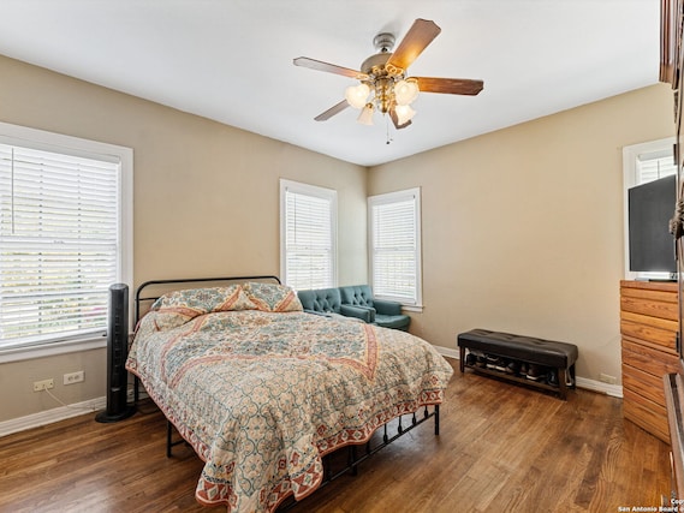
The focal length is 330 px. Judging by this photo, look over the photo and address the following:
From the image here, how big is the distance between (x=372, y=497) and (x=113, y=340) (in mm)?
2396

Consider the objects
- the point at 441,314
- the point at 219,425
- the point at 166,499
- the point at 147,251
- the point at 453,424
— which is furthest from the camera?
the point at 441,314

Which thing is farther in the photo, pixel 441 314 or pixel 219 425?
pixel 441 314

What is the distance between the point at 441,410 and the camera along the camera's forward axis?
301 centimetres

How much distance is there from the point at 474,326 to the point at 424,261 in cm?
111

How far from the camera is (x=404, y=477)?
2089 mm

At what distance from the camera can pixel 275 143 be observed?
4396 mm

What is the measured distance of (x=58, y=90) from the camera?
2.80 m

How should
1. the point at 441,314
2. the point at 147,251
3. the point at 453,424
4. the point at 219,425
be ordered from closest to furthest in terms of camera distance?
1. the point at 219,425
2. the point at 453,424
3. the point at 147,251
4. the point at 441,314

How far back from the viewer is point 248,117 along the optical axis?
369 cm

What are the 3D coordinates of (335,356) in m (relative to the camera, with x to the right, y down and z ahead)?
(-0.04, 0.65, 2.16)

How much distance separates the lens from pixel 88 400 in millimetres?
2933

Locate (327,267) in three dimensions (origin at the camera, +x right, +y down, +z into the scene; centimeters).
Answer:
(-22, 16, 507)

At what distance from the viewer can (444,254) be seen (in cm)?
465

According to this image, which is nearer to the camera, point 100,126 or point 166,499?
point 166,499

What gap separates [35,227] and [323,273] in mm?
3279

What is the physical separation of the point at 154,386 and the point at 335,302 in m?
2.70

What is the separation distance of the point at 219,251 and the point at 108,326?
1.33 meters

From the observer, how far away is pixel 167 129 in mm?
3434

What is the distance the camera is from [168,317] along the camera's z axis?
9.31 feet

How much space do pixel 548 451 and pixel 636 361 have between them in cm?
106

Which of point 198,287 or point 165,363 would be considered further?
point 198,287

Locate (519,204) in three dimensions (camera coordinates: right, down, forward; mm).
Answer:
(2092, -609, 3936)
